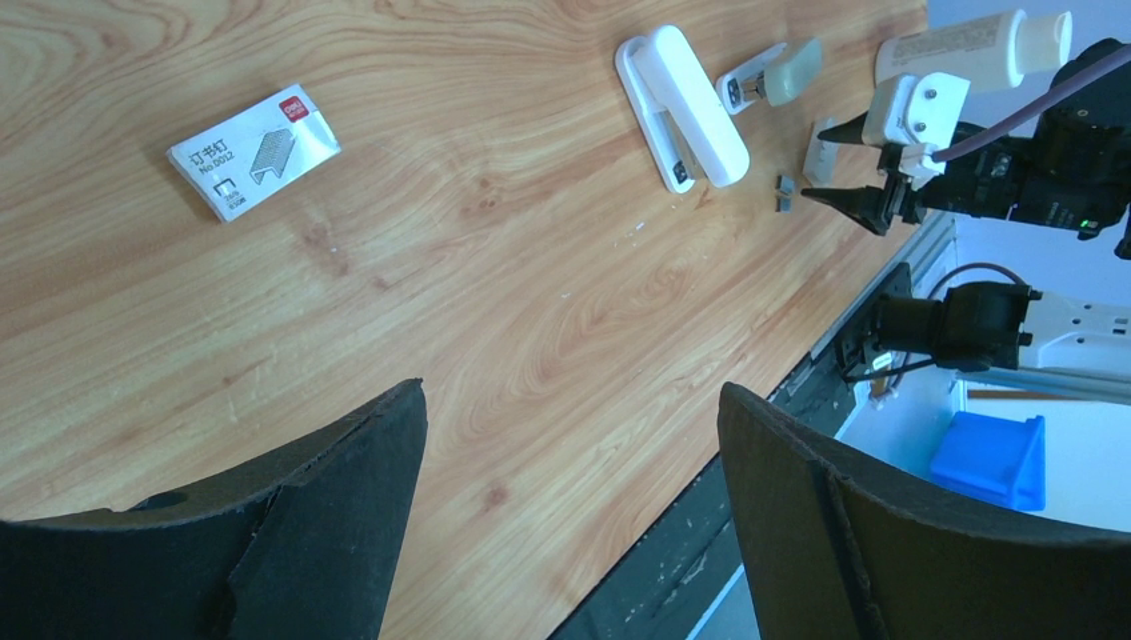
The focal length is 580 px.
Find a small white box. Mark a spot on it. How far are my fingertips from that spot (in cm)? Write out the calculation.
Where the fingertips would meet: pixel (570, 393), depth: about 14.9 cm
Small white box: pixel (248, 156), depth: about 21.7 cm
Ahead = object depth - fingertip depth = 21.7 - 14.9 = 6.8 cm
Right of the fingertips: about -12.2 cm
Down from the fingertips: about -8.1 cm
Straight-line distance = sqrt(ahead^2 + right^2 + down^2) = sqrt(6.8^2 + (-12.2)^2 + (-8.1)^2) = 16.1 cm
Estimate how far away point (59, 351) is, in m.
0.20
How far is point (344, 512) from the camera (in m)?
0.10
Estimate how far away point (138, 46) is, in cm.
20.4
